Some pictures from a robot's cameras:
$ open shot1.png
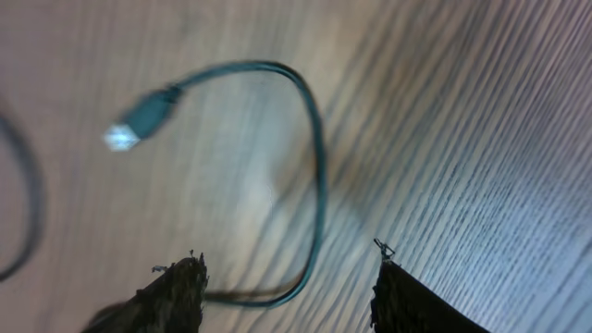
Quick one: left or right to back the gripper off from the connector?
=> right
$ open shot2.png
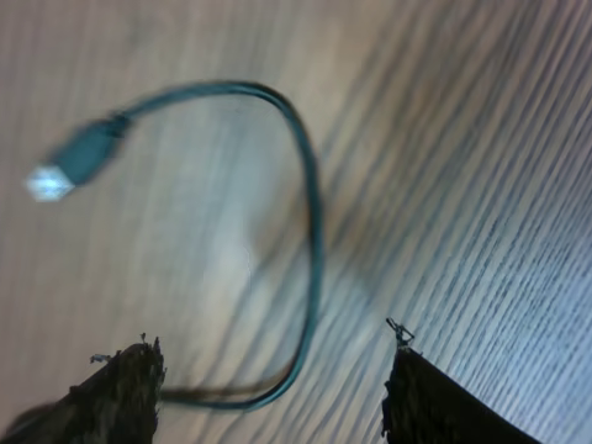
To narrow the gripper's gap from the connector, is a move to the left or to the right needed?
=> left
